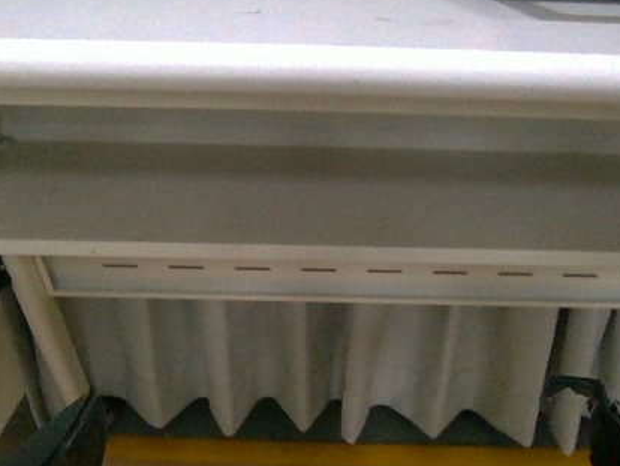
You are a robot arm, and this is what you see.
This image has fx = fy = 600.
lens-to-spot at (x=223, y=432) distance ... 92.3cm
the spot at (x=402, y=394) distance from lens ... 95.4cm
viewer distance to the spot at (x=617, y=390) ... 93.2cm
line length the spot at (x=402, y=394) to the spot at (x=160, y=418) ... 39.0cm
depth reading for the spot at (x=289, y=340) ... 89.6cm
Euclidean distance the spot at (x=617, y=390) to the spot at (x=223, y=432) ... 61.8cm
